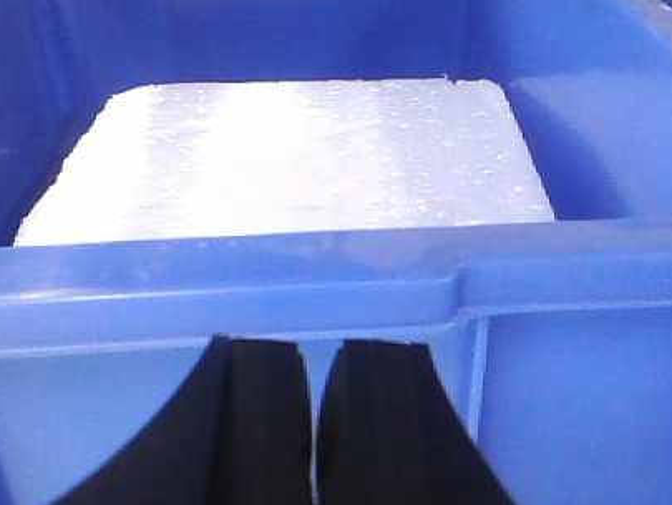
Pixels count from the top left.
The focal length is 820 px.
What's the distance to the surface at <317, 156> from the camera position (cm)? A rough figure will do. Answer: 42 cm from the camera.
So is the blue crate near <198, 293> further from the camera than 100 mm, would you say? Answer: Yep.
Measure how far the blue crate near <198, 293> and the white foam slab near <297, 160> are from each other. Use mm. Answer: Roughly 257 mm in a straight line.
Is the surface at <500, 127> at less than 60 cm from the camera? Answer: Yep.
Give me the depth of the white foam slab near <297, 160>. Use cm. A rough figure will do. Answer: It's about 42 cm away.
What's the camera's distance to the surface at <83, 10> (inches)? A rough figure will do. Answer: Estimated at 24 in.
